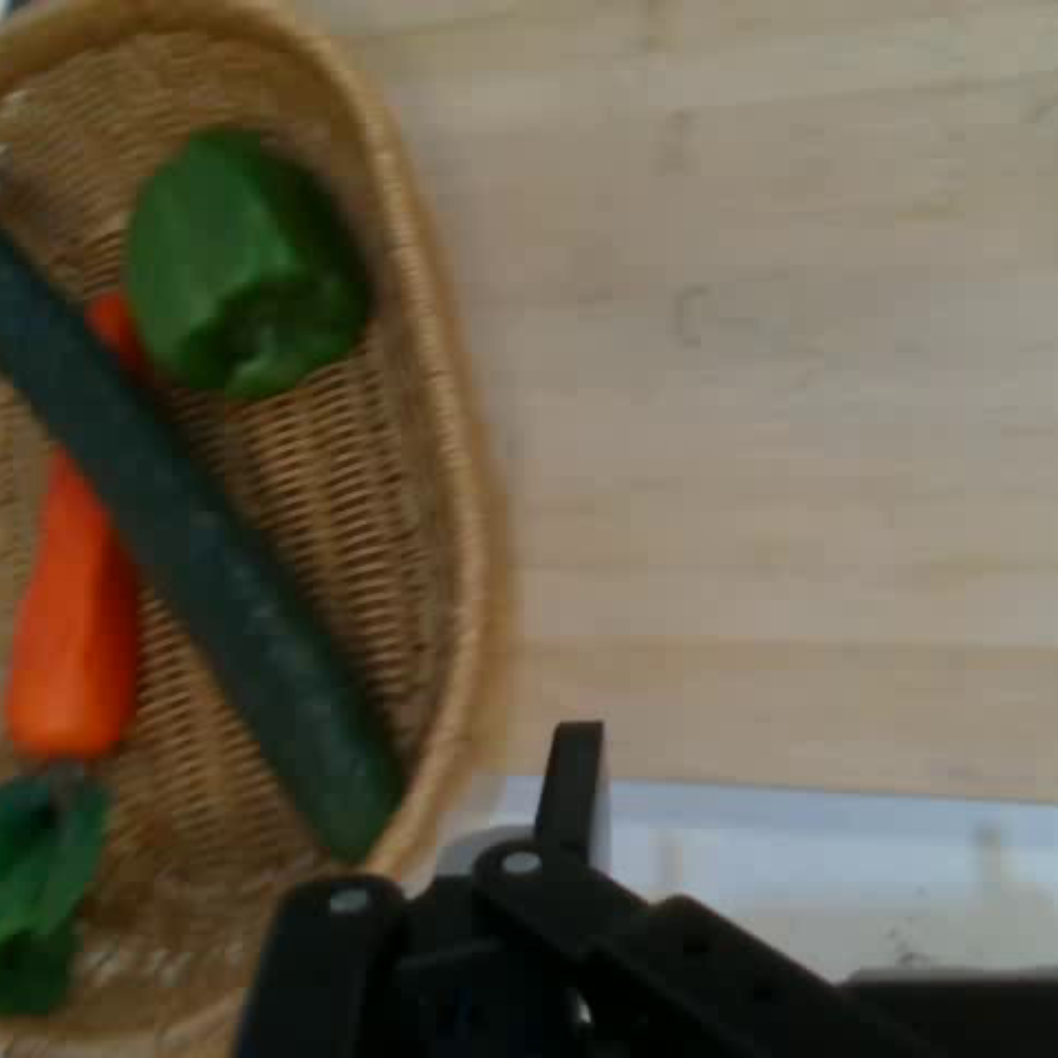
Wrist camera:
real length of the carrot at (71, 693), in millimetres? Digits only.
95

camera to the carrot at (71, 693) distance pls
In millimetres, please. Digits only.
477

